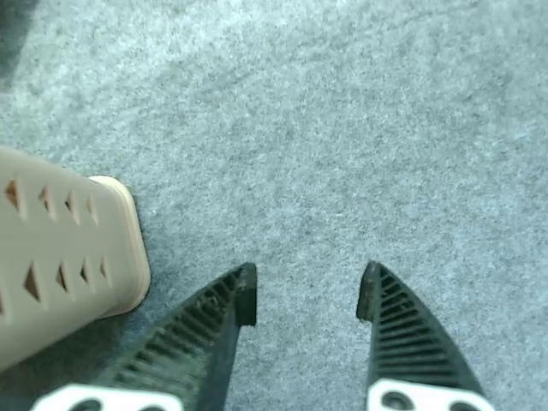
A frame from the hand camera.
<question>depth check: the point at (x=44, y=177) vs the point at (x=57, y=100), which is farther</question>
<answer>the point at (x=57, y=100)</answer>
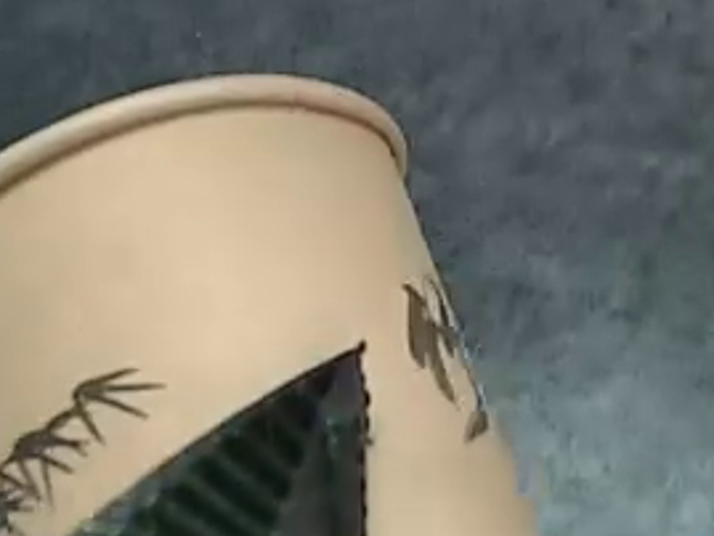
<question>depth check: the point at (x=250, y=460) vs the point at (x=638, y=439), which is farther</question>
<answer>the point at (x=638, y=439)</answer>
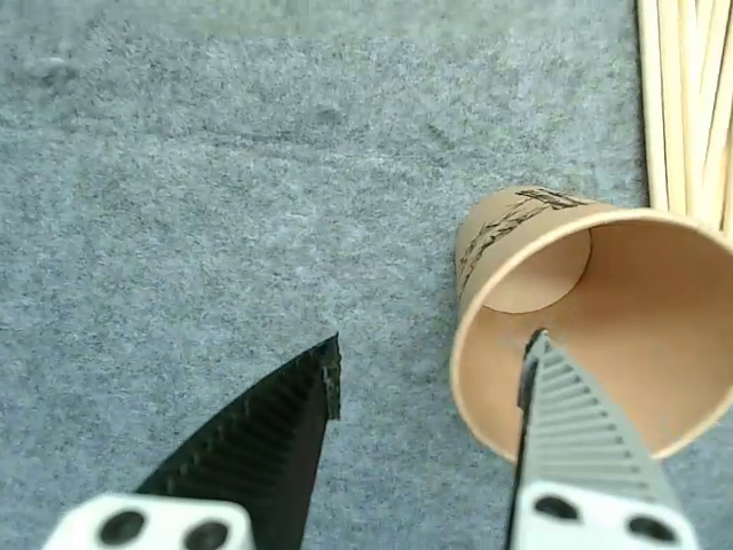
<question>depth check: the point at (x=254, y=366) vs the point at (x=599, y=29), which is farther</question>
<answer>the point at (x=254, y=366)</answer>
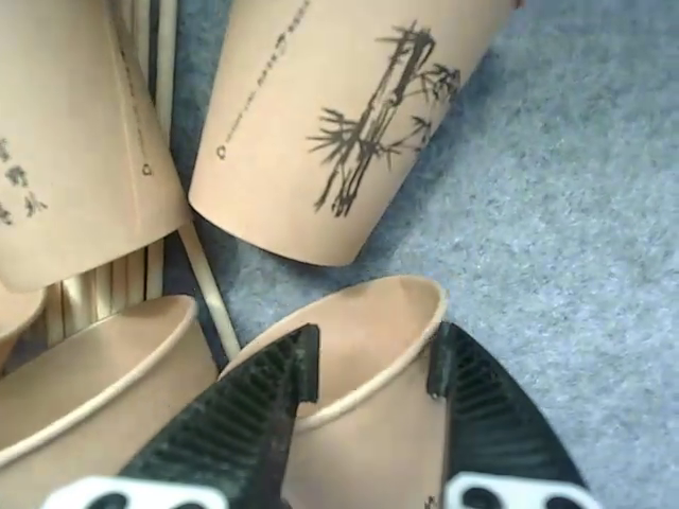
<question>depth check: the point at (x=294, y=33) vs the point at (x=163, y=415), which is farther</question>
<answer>the point at (x=163, y=415)</answer>
